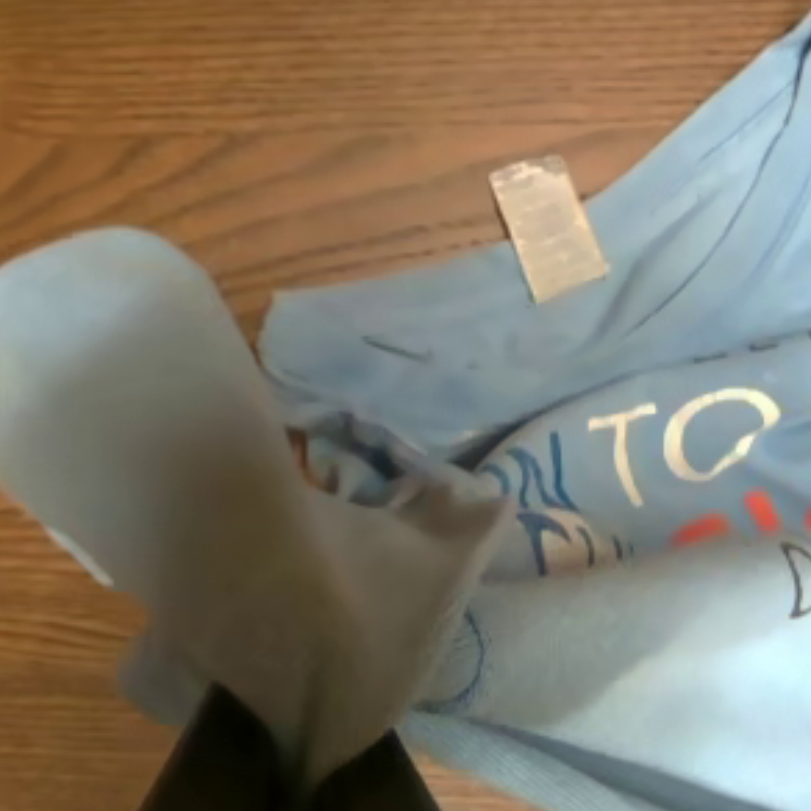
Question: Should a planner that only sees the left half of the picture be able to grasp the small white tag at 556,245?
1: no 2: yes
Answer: 1: no

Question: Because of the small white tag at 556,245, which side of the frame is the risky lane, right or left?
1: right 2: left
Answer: 1: right

